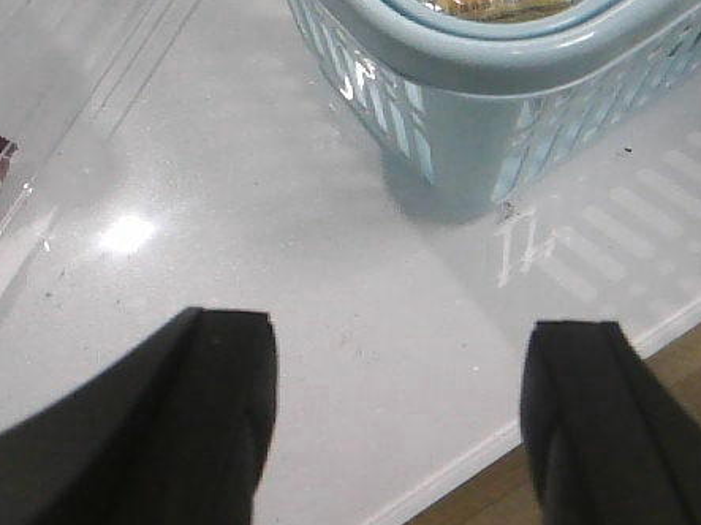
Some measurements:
Prompt: distance camera the counter near x=217, y=256
[mm] Answer in JSON.
Response: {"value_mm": 412}

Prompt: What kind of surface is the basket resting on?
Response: A shiny, whitish-grey flat surface

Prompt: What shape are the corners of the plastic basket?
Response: The basket's corners are rounded.

Prompt: Could you estimate how far the spot at pixel x=352, y=196 is from the camera (mm)? Answer in JSON.
Response: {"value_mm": 418}

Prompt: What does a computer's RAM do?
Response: Temporarily holds data that's in use

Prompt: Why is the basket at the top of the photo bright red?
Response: It isn't red; it's light blue.

